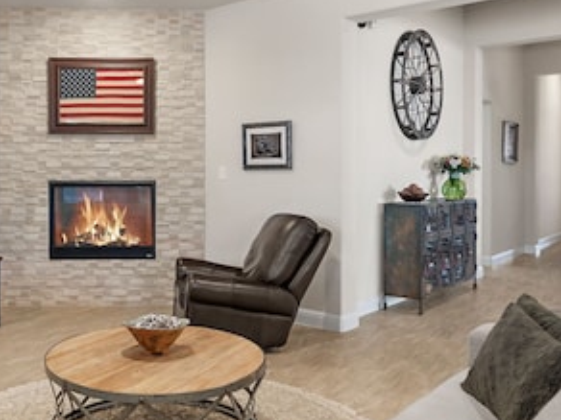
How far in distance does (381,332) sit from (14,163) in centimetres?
339

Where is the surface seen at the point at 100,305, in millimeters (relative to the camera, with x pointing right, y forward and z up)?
(-1637, 5204, -871)

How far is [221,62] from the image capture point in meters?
5.28

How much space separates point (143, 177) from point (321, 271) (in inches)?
70.8

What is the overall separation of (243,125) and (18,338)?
256cm

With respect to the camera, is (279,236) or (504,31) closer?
(279,236)

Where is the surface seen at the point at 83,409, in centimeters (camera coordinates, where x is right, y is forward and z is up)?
(-79, 231, -80)

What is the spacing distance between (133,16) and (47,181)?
170 cm

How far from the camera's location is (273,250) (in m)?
4.33

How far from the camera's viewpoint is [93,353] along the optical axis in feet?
8.31

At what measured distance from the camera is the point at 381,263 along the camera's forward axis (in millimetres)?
5416

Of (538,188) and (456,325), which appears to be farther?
(538,188)

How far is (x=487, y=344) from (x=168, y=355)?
1.26 meters

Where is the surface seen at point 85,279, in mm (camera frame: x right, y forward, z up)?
(-1779, 5185, -630)

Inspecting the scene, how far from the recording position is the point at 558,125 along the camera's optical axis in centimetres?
1088

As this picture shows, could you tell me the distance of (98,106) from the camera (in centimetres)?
515

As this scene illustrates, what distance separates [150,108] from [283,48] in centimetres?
130

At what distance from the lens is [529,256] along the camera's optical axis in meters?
9.01

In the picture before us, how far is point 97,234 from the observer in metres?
5.25

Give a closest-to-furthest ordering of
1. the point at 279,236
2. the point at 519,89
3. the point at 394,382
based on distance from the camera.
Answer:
the point at 394,382 < the point at 279,236 < the point at 519,89

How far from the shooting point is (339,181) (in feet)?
15.7

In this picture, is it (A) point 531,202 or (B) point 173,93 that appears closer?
(B) point 173,93

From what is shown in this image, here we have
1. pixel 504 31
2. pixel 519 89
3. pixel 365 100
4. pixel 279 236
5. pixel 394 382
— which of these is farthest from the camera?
pixel 519 89
